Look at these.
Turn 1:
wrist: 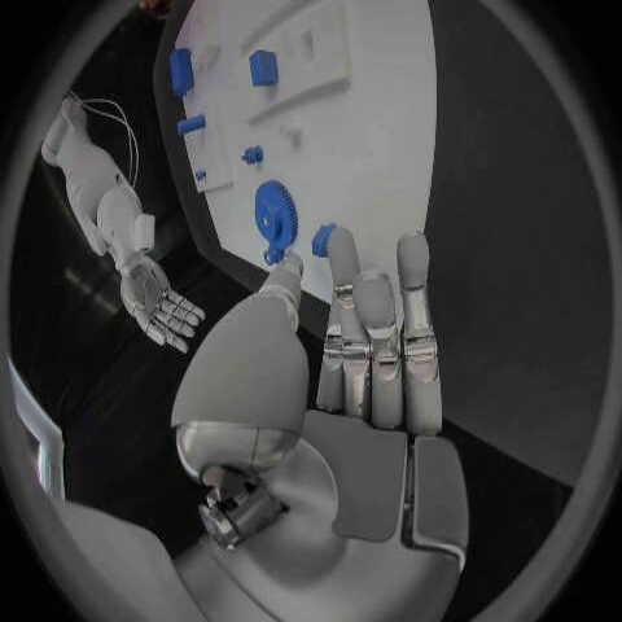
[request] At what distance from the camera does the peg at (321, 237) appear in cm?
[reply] Approximately 13.7 cm
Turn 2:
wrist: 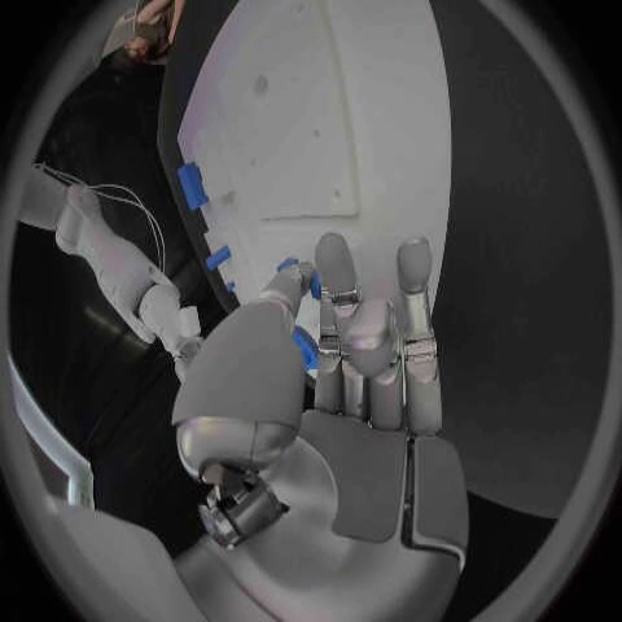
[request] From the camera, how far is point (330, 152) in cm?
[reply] Approximately 8.2 cm
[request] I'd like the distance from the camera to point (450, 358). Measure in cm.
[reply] Approximately 10.8 cm
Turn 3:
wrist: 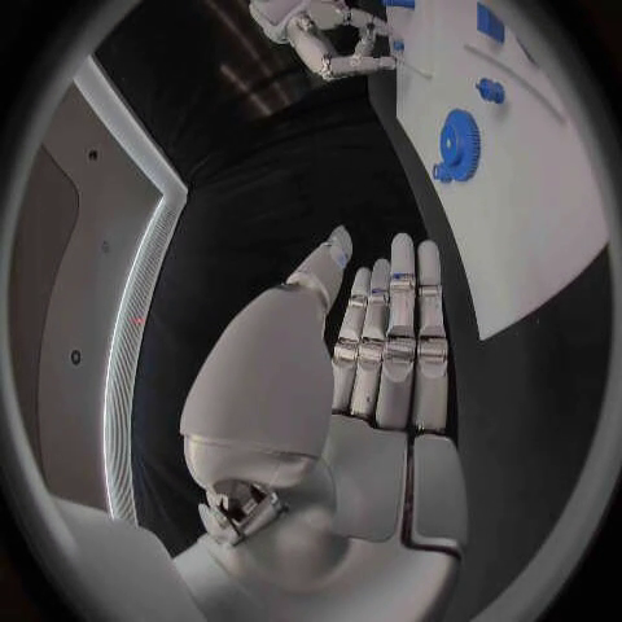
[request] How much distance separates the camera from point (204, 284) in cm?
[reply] Approximately 89.1 cm
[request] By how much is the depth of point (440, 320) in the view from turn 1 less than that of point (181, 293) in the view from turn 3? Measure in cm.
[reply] 81.1 cm
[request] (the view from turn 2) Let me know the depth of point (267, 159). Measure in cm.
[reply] Approximately 11.2 cm
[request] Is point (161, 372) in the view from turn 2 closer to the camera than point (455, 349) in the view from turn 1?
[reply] No
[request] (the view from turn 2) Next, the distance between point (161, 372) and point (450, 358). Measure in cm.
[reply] Approximately 169.1 cm
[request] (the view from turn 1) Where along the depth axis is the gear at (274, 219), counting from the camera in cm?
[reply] Approximately 16.4 cm
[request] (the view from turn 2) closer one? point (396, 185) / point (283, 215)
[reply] Point (396, 185)
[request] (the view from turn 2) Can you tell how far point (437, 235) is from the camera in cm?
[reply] Approximately 7.6 cm
